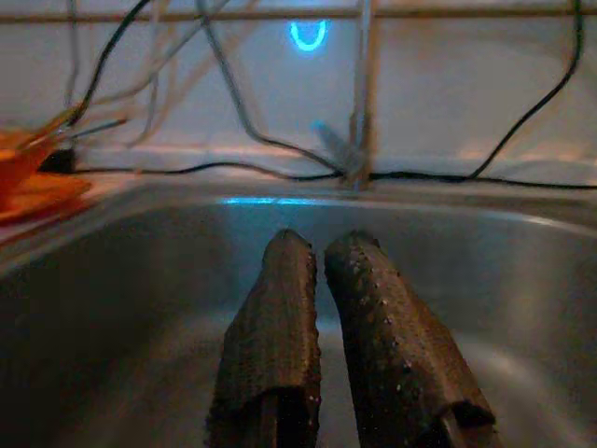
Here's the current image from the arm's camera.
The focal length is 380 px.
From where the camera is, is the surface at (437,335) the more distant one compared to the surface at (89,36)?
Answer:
No
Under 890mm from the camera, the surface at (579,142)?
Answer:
Yes
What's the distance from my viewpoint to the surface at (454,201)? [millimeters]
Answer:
410mm
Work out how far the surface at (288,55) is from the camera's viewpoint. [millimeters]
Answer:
457mm
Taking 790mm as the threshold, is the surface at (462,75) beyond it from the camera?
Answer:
No
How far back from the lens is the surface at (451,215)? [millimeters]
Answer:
397mm
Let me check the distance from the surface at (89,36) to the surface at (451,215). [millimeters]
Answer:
493mm
